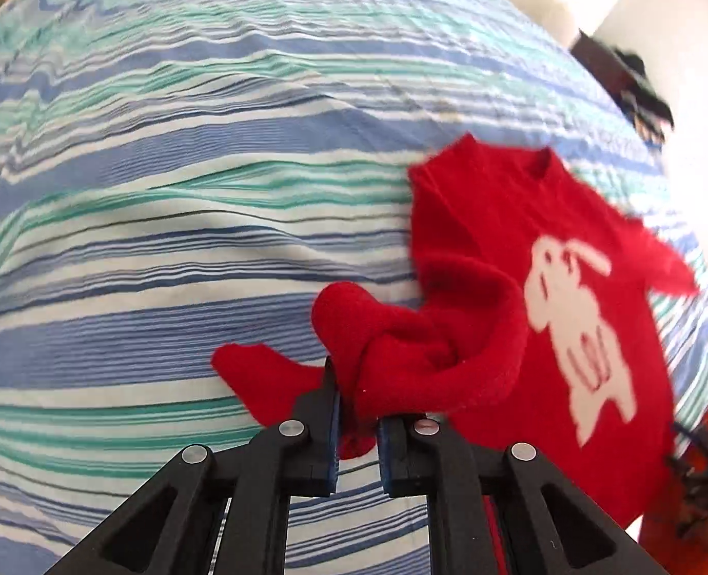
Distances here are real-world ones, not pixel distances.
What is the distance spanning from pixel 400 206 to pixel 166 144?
22.3 centimetres

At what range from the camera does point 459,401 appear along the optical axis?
0.10m

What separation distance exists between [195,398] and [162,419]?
28 millimetres

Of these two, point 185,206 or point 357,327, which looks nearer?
point 357,327

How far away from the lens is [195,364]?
0.18 metres

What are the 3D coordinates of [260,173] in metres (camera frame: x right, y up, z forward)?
(-0.077, 0.095, 0.242)

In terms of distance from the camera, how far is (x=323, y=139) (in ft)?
0.89

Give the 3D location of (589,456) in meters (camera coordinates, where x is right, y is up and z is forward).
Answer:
(0.214, -0.154, 0.196)

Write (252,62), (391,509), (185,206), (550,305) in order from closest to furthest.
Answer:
1. (391,509)
2. (185,206)
3. (550,305)
4. (252,62)

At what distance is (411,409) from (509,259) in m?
0.21

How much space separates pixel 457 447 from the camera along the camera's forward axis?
7.0 centimetres

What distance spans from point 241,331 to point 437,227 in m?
0.17

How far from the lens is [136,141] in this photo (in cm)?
22.4

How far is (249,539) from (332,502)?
15.1 centimetres

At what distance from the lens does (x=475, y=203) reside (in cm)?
26.9

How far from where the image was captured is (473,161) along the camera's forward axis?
0.29 meters

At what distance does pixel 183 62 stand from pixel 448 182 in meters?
0.35

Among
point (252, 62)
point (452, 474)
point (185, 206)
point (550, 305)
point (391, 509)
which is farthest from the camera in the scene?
point (252, 62)

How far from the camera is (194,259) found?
0.20 m

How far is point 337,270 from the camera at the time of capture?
0.22m

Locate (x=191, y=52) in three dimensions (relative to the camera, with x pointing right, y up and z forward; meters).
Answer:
(-0.211, 0.305, 0.284)

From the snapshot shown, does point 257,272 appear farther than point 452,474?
Yes

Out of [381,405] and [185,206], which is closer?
[381,405]
